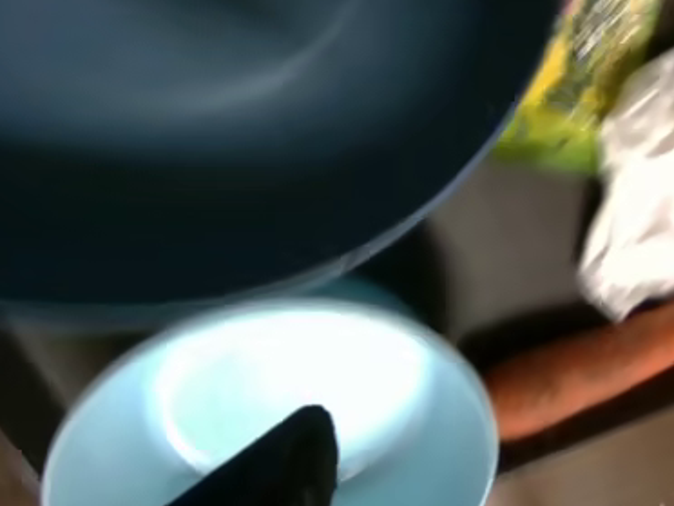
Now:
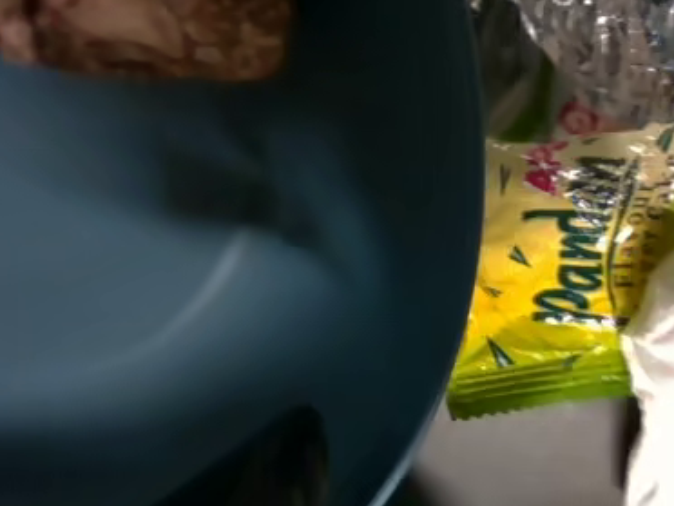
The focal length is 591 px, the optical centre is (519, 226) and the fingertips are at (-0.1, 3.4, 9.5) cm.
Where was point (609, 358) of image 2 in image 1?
[586, 146]
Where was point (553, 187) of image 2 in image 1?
[572, 8]
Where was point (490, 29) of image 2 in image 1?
out of view
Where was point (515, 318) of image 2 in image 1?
[535, 98]
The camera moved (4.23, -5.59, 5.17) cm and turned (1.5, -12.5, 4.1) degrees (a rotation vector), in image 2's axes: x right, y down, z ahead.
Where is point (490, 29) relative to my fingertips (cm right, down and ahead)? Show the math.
Same point in image 1: out of view, so can't triangulate
Estimated depth: about 10.7 cm
Right of the camera = (x - centre x) * depth / focal length = (490 - 519) * 10.7 / 591 = -0.5 cm
Down from the camera = (y - centre y) * depth / focal length = (29 - 226) * 10.7 / 591 = -3.6 cm
From the fingertips = (right, down, depth) - fingertips = (-0.5, -3.6, 10.7) - (-0.1, 3.4, 9.5) = (-0.4, -7.0, 1.2) cm
Is that point where the fingertips would close? no
